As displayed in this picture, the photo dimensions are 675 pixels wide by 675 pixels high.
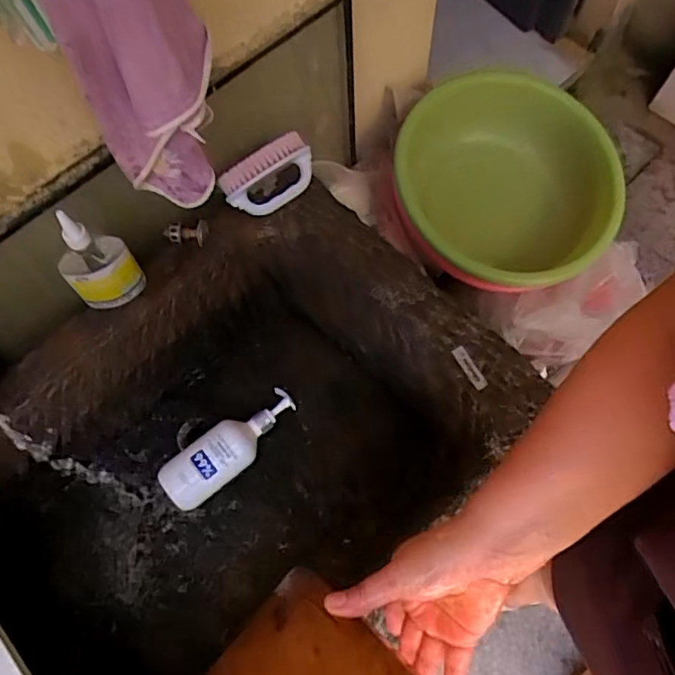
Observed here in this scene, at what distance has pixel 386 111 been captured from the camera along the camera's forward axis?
3.294 feet

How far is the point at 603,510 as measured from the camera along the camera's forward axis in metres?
0.377

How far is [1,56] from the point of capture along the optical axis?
0.476 metres

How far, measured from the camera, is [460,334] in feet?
2.397

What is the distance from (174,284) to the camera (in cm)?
76.5

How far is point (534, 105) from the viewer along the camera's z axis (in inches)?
42.36

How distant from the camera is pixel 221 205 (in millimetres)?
777

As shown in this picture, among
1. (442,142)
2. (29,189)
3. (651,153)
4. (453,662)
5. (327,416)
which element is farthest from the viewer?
(651,153)

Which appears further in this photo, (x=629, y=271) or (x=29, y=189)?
(x=629, y=271)

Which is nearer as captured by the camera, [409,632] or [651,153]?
[409,632]

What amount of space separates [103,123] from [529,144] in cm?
84.1

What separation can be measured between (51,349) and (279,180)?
14.74 inches

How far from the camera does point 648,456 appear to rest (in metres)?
0.364

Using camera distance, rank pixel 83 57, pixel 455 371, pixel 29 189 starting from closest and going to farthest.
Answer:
pixel 83 57
pixel 29 189
pixel 455 371

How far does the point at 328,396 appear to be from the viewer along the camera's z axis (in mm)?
877

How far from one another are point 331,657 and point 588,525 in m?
0.206

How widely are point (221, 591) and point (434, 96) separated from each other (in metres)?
0.827

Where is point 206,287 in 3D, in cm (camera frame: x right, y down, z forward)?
(-18.5, -7.0, 80.8)

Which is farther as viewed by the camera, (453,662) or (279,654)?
(279,654)

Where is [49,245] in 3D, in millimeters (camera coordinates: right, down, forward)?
(-338, -108, 670)

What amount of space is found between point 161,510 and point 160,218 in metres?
0.418

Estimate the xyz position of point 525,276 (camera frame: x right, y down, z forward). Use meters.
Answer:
(0.302, -0.098, 0.918)

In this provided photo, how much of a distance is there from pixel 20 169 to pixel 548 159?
0.948m
